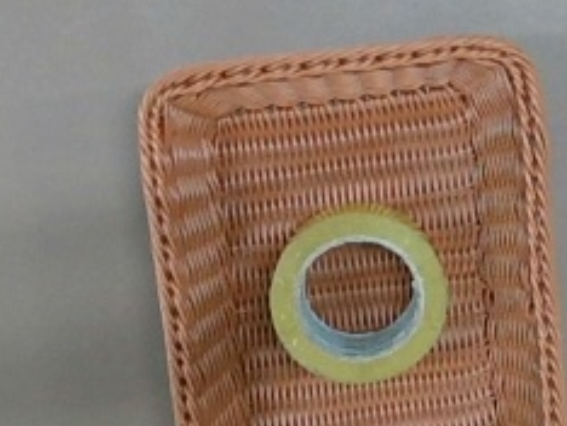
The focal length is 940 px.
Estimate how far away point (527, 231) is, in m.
0.580
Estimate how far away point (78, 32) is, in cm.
61.3
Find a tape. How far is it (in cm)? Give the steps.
Position in the image: (340, 354)
Opposite edges: (270, 294), (447, 294)
Span in pixels = 447 - 270 = 177 px
Actual span ≈ 11.3 cm
Depth = focal length · actual span / span in pixels = 940 · 11.3 / 177 = 60.0 cm
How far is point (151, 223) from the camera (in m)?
0.572
